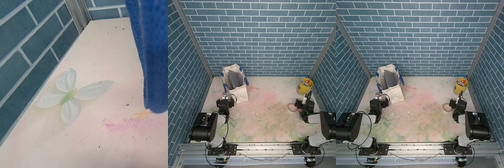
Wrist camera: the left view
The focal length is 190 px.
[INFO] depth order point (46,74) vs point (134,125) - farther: point (46,74)
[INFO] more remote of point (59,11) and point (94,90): point (59,11)
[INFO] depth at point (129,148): 19.9 cm
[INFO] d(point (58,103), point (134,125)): 12.7 cm
